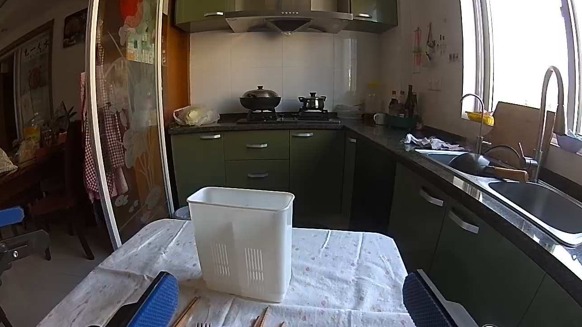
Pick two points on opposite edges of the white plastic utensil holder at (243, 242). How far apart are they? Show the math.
Actual span ≈ 16.9 cm
Opposite edges: (236, 295), (241, 188)
Span in pixels = sqrt((241 - 236)^2 + (295 - 188)^2) = 107 px
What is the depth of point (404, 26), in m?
1.736
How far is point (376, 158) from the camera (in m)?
1.339
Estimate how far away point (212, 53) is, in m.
2.175
